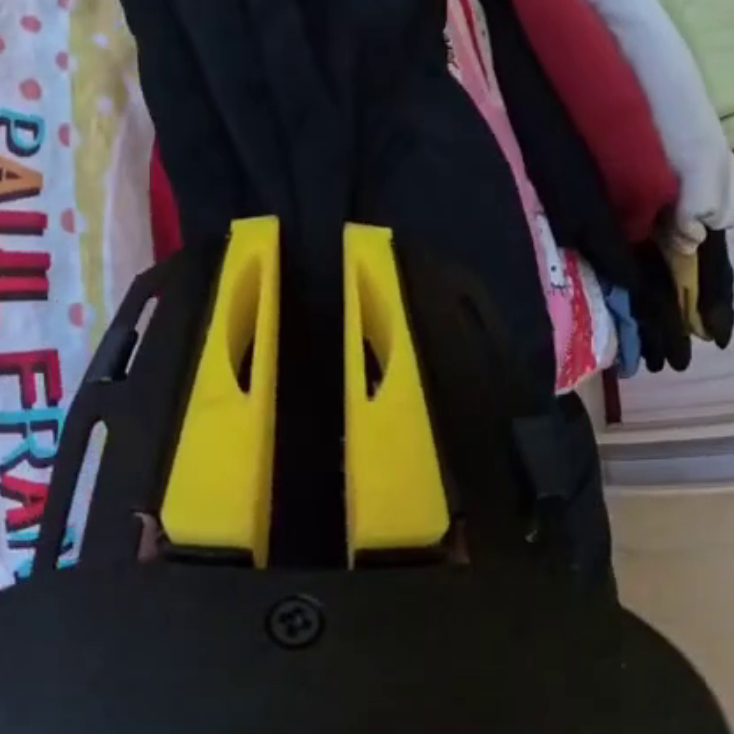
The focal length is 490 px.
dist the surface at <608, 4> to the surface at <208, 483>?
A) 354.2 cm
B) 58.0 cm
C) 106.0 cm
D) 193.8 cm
B) 58.0 cm
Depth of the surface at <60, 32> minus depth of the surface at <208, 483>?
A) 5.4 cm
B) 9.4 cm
A) 5.4 cm
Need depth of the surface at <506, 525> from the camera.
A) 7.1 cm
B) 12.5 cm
A) 7.1 cm
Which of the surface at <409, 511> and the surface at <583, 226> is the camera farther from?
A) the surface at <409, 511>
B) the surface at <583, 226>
B) the surface at <583, 226>
